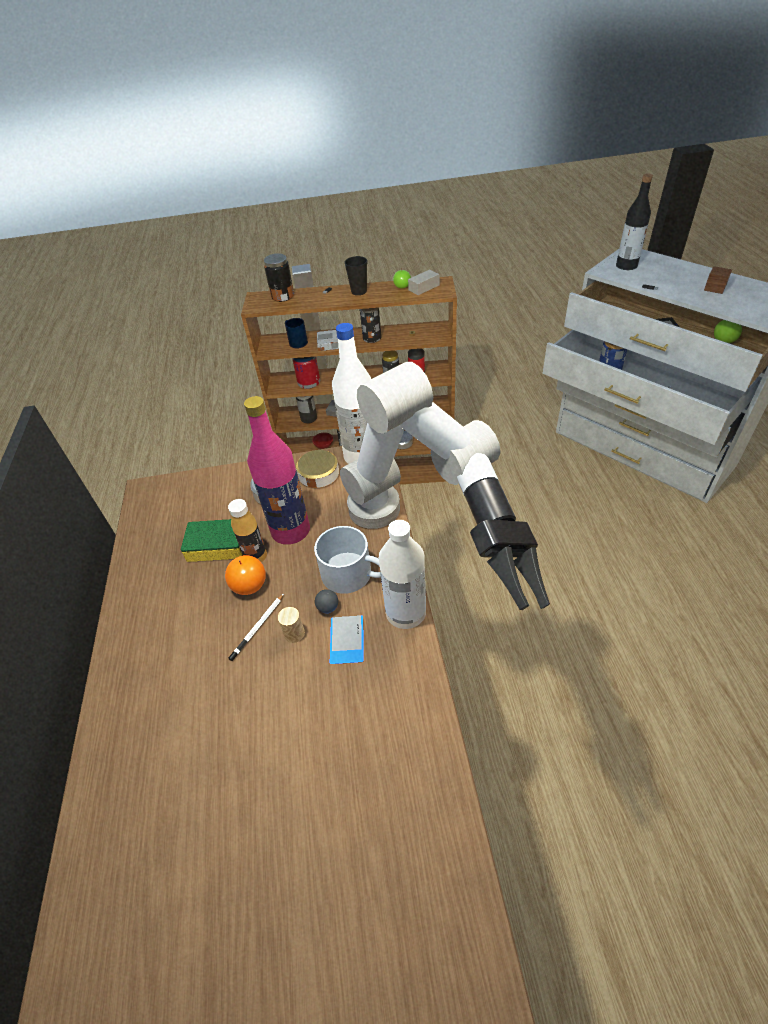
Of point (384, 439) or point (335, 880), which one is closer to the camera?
point (335, 880)

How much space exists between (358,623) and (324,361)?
188.7 centimetres

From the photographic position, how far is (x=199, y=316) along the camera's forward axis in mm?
3648

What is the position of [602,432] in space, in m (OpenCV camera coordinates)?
(0.919, -0.334, 2.486)

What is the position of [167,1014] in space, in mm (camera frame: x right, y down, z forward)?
(-241, 559, 658)

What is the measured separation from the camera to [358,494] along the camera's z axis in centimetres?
106.0

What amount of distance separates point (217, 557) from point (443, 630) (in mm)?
1127

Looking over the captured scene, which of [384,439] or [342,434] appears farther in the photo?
[342,434]

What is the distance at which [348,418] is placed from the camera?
3.762ft

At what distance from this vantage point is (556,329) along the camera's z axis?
10.704ft

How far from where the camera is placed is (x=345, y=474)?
1.063m

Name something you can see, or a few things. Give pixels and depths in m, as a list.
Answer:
- can (317, 468): 1.193 m
- cylinder (291, 624): 0.927 m

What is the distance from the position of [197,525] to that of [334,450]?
13.24 inches

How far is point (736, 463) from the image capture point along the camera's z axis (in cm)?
242.0

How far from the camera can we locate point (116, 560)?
3.648 feet

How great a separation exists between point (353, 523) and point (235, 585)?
25.6 centimetres

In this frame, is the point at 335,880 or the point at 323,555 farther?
the point at 323,555

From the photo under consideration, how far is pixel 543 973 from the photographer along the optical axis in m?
1.397
